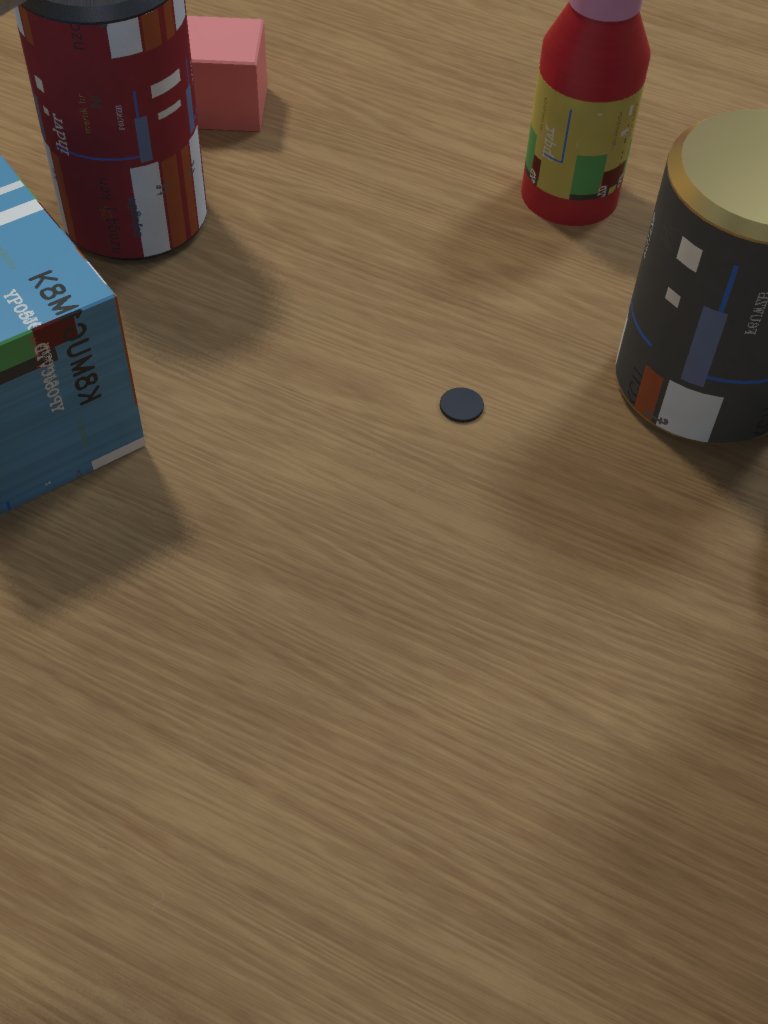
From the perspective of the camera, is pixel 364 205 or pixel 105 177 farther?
pixel 364 205

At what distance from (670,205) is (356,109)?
0.24m

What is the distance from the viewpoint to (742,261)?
1.368ft

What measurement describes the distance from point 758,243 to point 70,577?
267 millimetres

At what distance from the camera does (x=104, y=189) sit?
514 mm

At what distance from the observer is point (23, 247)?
434 millimetres

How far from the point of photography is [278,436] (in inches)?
19.28

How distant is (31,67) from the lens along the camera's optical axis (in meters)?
0.48

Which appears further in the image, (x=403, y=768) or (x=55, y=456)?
(x=55, y=456)

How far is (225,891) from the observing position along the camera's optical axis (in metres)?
0.38

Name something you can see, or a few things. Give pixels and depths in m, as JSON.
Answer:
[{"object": "coin", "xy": [461, 405], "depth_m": 0.500}]

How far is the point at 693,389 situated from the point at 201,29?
0.31 meters

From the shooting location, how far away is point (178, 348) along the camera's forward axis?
51.8 cm

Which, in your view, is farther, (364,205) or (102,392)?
(364,205)

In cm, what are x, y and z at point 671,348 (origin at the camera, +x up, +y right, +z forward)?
(6.1, 10.8, 46.2)

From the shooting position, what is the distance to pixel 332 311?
1.752 ft

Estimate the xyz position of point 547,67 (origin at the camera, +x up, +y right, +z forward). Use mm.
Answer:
(189, 70, 523)

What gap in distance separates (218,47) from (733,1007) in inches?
18.40
